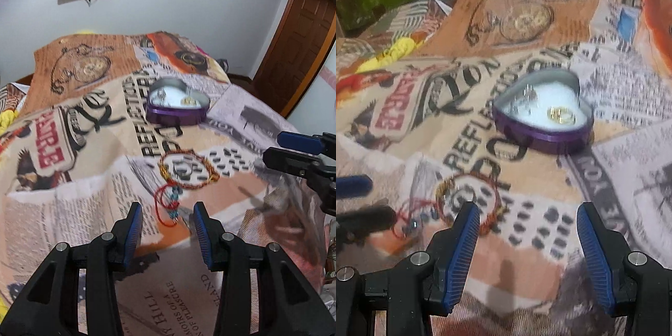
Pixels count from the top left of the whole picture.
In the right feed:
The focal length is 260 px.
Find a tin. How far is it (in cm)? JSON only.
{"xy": [544, 121], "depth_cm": 24.9}
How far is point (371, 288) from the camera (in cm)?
6.4
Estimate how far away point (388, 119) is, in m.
0.305
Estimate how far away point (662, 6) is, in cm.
55.1
